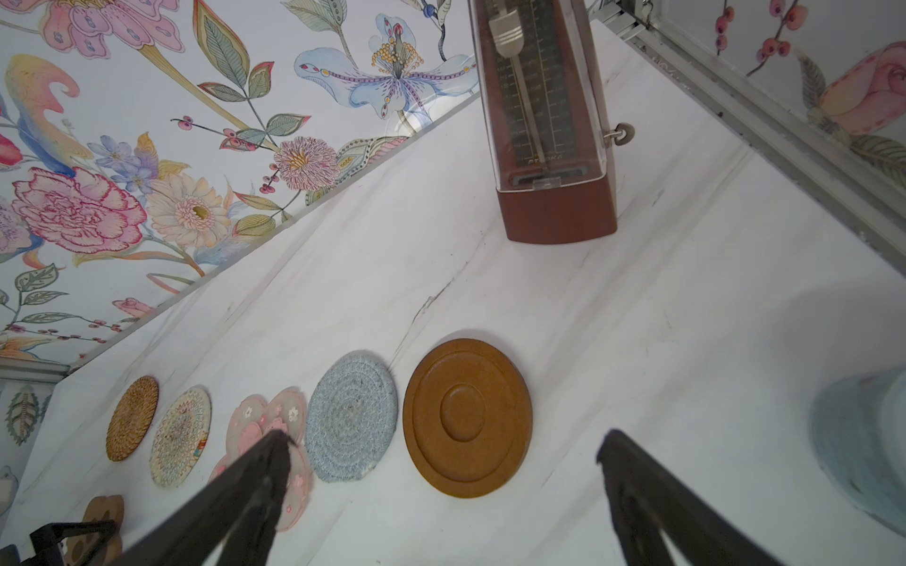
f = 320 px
Operator: Do we move right or left to line up with the brown metronome?
Robot: right
Operator: how far ahead along the gripper direction is the brown metronome
Report lengths in millimetres. A rough figure will do.
Robot: 150
Operator: Q: lateral offset of the brown disc at (467, 403) from the end effector's fingertips. Report lengths in millimetres. A rough figure will do.
Robot: 24 to the right
